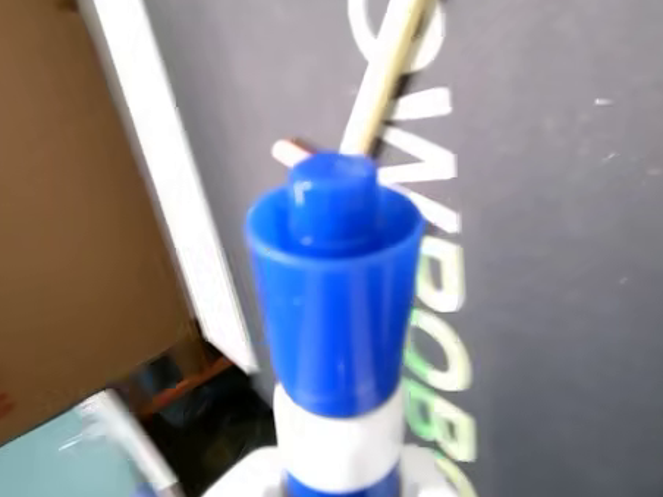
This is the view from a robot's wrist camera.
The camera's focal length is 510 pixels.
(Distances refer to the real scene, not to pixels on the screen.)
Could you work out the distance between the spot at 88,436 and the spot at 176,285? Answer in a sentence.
The 3D distance between the spot at 88,436 and the spot at 176,285 comes to 207.8 centimeters.

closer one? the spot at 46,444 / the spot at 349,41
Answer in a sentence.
Looking at the spot at 46,444 and the spot at 349,41, the camera sits closer to the spot at 349,41.

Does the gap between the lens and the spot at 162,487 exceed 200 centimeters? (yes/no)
No

